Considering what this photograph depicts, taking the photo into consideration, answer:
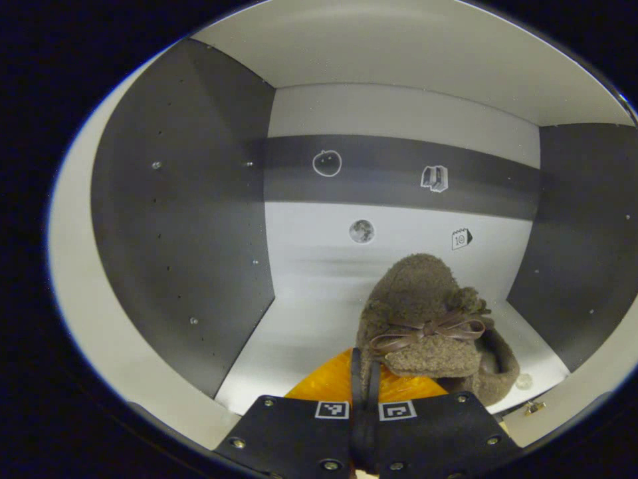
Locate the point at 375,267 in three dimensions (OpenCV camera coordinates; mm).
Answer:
(84, 48, 310)

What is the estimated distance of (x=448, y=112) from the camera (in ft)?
0.67

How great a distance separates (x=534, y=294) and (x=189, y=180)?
0.51 m

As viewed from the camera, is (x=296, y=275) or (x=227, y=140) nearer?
(x=227, y=140)

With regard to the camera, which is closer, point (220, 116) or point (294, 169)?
point (220, 116)

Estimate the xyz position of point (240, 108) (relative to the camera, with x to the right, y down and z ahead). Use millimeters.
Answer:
(-104, -176, 200)

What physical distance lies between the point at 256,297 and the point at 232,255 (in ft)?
0.32

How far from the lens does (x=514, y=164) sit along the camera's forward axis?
20.5cm

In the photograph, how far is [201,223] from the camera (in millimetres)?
190

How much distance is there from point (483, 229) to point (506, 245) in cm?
6.6

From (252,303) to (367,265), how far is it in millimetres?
185

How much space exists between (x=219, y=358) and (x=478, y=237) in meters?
0.41

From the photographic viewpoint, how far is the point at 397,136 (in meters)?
0.24

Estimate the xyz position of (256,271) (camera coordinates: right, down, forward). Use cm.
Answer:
(-9.4, 5.2, 30.5)

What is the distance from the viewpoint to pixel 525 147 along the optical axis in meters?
0.19

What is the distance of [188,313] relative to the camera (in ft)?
0.56

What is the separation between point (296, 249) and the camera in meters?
0.32

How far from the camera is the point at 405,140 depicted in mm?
236

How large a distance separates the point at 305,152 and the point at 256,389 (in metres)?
0.34

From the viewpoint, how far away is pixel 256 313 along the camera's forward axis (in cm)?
30.5

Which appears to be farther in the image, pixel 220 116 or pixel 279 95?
pixel 279 95
